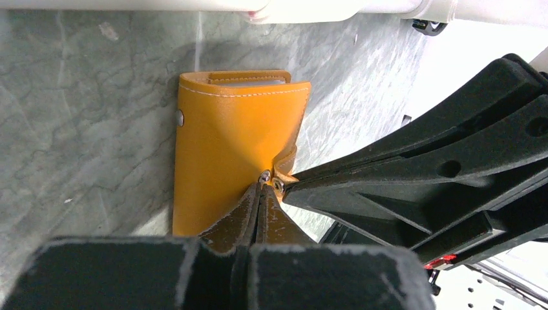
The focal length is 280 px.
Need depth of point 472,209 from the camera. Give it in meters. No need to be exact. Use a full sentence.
In camera coordinates, point 472,209 has a depth of 0.13m.

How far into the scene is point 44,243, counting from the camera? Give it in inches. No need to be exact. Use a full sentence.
Point 44,243 has a depth from the camera of 4in.

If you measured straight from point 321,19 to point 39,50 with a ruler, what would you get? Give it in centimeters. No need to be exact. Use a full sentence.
Taking depth into account, point 321,19 and point 39,50 are 10cm apart.

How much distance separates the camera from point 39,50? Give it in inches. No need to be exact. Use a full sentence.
The z-distance from the camera to point 39,50 is 3in.

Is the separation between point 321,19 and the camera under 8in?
yes

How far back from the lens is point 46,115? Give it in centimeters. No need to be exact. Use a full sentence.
In this image, the depth of point 46,115 is roughly 8cm.

